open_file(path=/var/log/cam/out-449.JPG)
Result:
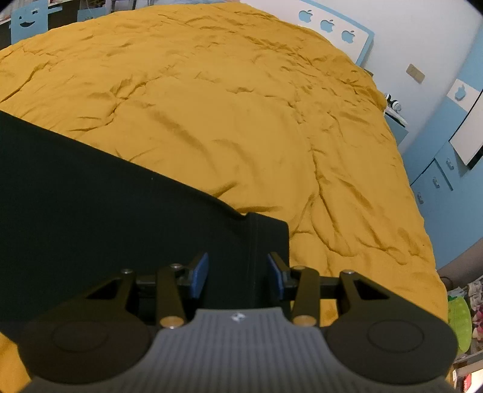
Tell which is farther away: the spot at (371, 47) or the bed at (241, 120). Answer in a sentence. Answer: Of the spot at (371, 47) and the bed at (241, 120), the one with the larger depth is the spot at (371, 47).
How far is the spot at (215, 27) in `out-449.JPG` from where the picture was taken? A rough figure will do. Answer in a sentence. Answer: The distance from the camera to the spot at (215, 27) in `out-449.JPG` is 87 centimetres.
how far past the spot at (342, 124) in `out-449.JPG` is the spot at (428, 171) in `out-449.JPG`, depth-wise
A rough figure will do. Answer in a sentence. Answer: The depth of the spot at (428, 171) in `out-449.JPG` minus the depth of the spot at (342, 124) in `out-449.JPG` comes out to 72 centimetres.
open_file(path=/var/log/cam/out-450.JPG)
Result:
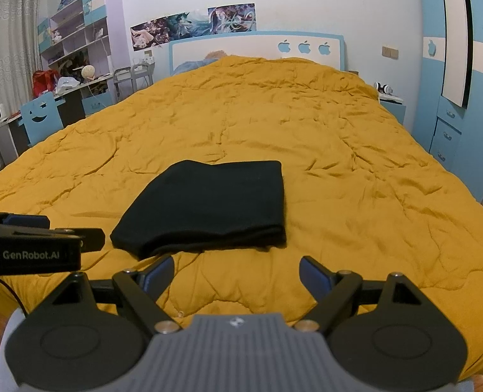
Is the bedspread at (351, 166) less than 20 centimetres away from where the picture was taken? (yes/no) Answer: No
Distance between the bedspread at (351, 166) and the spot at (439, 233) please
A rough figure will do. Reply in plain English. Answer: Straight-line distance, the bedspread at (351, 166) to the spot at (439, 233): 24 centimetres.
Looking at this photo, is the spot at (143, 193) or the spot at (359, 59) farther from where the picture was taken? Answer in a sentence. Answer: Of the spot at (143, 193) and the spot at (359, 59), the one with the larger depth is the spot at (359, 59).
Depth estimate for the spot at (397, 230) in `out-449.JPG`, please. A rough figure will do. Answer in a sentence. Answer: Judging by eye, the spot at (397, 230) in `out-449.JPG` is 28 centimetres from the camera.
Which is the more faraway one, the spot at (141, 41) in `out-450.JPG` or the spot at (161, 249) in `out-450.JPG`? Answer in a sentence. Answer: For the spot at (141, 41) in `out-450.JPG` versus the spot at (161, 249) in `out-450.JPG`, the deeper object is the spot at (141, 41) in `out-450.JPG`.
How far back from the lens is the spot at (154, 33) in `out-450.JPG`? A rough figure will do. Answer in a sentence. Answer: In camera coordinates, the spot at (154, 33) in `out-450.JPG` has a depth of 175 centimetres.
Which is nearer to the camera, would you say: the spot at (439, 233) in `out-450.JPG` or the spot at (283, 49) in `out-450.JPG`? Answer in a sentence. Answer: Of the spot at (439, 233) in `out-450.JPG` and the spot at (283, 49) in `out-450.JPG`, nearest the camera position is the spot at (439, 233) in `out-450.JPG`.
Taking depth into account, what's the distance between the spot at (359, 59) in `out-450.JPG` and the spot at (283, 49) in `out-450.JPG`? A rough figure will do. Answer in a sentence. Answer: The segment joining the spot at (359, 59) in `out-450.JPG` and the spot at (283, 49) in `out-450.JPG` has a length of 68 centimetres.
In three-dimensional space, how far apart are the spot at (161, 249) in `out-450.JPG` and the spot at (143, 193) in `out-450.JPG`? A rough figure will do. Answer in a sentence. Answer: The distance from the spot at (161, 249) in `out-450.JPG` to the spot at (143, 193) in `out-450.JPG` is 14 centimetres.
